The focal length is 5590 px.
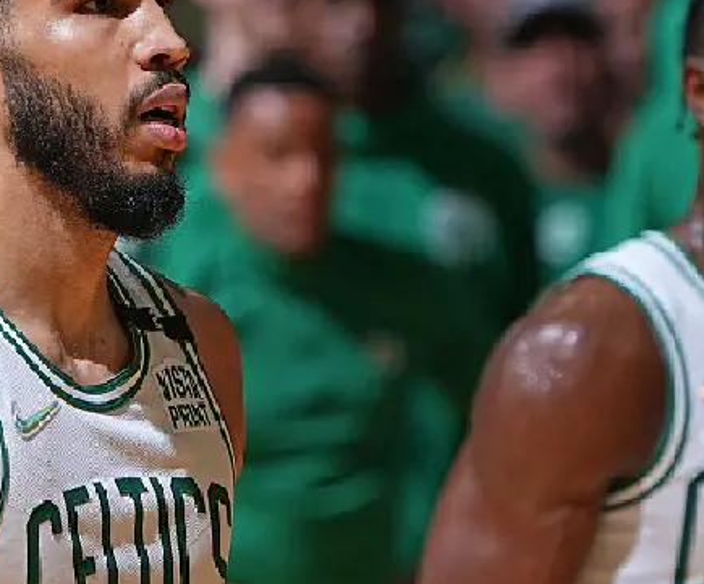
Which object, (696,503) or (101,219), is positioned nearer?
(101,219)

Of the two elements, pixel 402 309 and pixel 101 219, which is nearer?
pixel 101 219

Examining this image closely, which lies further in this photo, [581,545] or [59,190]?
[581,545]

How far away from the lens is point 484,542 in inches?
317

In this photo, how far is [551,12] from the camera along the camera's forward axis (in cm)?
1515

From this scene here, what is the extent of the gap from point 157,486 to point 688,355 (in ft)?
6.86

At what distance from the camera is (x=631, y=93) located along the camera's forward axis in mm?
15724

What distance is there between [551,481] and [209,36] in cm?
562

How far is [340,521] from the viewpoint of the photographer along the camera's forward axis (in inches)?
479

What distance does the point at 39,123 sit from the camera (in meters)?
6.08

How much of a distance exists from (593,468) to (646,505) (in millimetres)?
120

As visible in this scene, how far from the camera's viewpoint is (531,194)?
14.1 metres

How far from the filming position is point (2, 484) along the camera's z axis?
231 inches

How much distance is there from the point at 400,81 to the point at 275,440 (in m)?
1.80

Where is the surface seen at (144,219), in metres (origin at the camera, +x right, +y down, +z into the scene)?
(-0.23, -0.08, 6.10)

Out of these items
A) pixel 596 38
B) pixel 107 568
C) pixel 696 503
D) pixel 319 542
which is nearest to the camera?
pixel 107 568

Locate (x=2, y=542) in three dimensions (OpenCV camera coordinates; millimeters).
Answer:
(-368, 264, 5877)

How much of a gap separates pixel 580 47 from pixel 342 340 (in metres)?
2.94

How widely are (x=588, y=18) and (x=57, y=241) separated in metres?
9.10

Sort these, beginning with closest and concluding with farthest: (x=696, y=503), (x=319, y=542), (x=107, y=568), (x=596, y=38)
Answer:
(x=107, y=568)
(x=696, y=503)
(x=319, y=542)
(x=596, y=38)

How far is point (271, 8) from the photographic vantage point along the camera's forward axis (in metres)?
13.0

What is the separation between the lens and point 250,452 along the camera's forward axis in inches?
472

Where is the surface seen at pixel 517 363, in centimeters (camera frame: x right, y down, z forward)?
(24, 10, 807)
